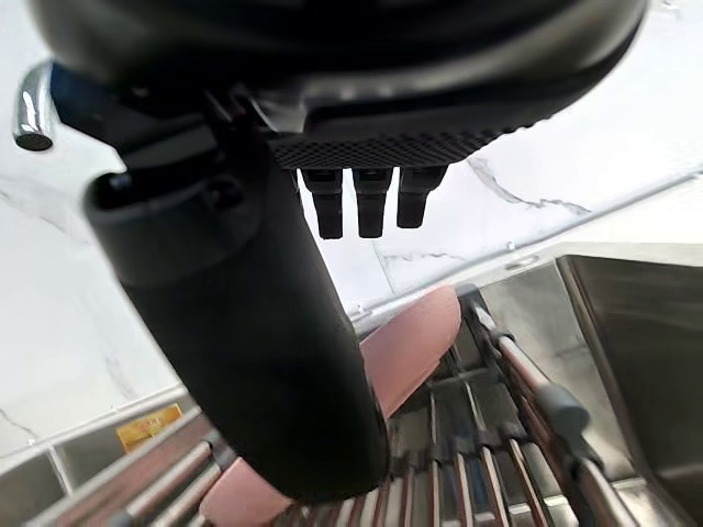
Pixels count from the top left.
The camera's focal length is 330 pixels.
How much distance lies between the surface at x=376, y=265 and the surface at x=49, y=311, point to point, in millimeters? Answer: approx. 631 mm
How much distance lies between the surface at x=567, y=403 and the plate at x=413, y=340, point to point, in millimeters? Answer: approx. 65 mm
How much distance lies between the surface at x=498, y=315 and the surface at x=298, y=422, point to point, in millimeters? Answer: approx. 241 mm
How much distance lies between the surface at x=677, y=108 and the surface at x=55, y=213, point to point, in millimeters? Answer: approx. 915 mm
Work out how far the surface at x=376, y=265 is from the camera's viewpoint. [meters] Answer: approx. 0.457 m
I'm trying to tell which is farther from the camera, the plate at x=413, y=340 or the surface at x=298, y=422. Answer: the plate at x=413, y=340
